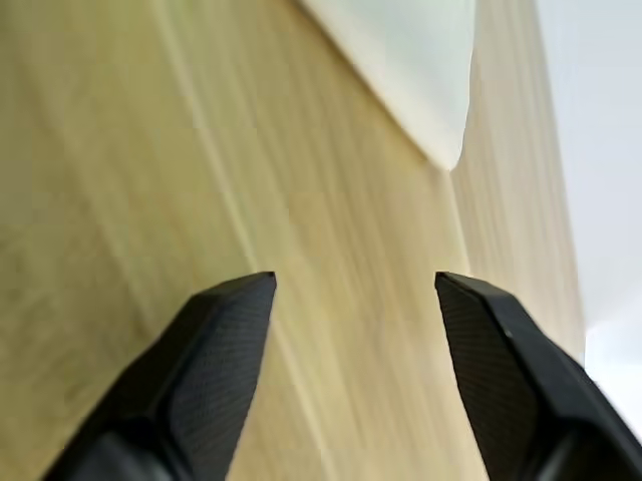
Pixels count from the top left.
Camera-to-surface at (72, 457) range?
4.4 cm.
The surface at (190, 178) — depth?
9.9 cm.
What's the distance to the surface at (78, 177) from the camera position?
8.1 cm.
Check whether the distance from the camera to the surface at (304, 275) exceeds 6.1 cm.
Yes.
